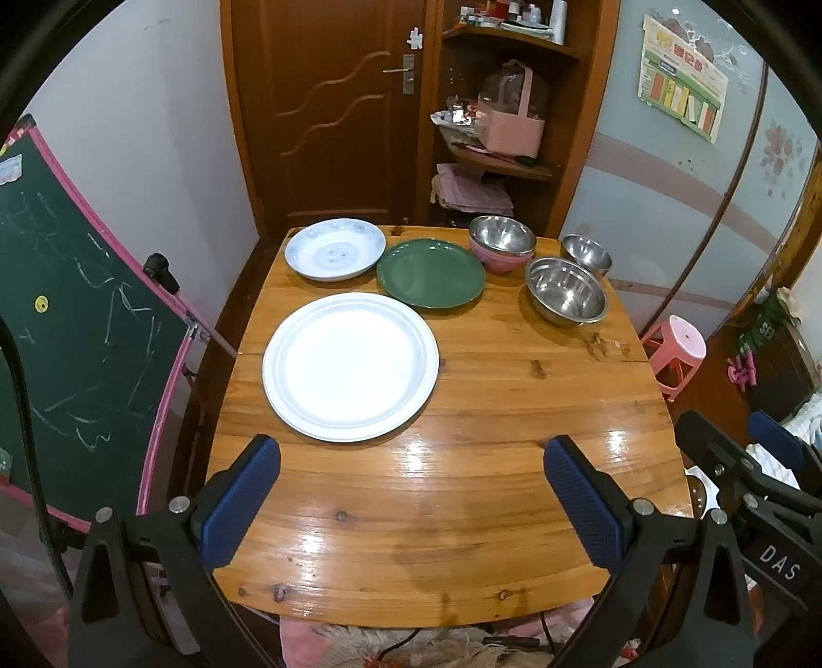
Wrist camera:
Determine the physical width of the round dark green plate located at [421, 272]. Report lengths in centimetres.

17.8 cm

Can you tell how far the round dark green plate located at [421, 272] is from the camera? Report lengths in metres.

0.519 m

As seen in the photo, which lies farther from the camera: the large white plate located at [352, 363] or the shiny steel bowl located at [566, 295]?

the shiny steel bowl

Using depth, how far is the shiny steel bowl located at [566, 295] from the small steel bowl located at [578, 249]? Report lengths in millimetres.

129 mm

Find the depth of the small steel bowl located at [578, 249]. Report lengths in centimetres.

54.3 cm

